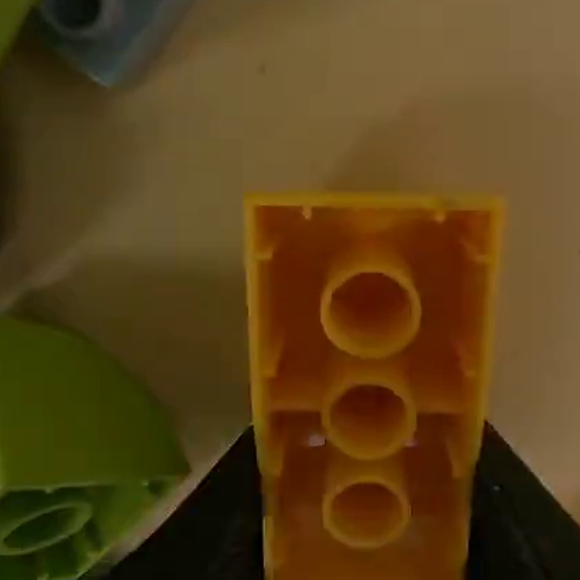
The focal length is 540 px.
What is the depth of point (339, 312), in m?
0.07
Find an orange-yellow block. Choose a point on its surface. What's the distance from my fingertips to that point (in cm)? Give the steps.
Where the fingertips would meet: pixel (368, 451), depth ≈ 9.5 cm
Orange-yellow block: pixel (371, 285), depth ≈ 7.8 cm
Ahead = object depth − fingertip depth = 7.8 − 9.5 = -1.7 cm
Right of the fingertips ≈ 0.0 cm
Down from the fingertips ≈ -3.0 cm
Total distance = √(ahead² + right² + down²) = √((-1.7)² + 0.0² + (-3.0)²) = 3.4 cm
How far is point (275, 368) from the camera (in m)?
0.07
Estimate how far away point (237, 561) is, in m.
0.07
